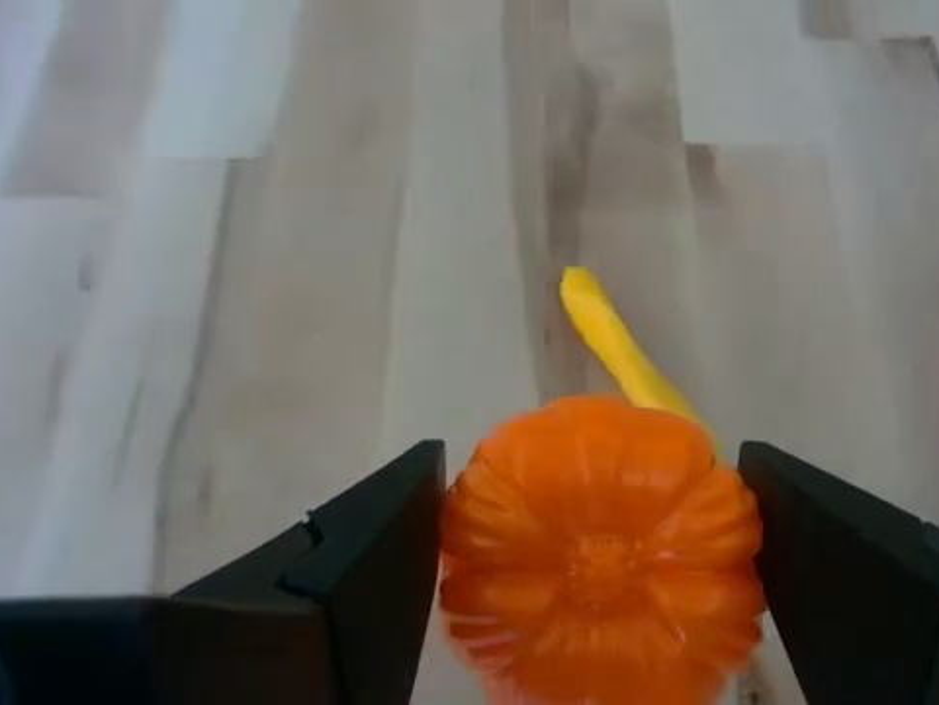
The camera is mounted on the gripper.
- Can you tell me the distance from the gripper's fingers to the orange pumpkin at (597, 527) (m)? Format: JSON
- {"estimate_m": 0.021}
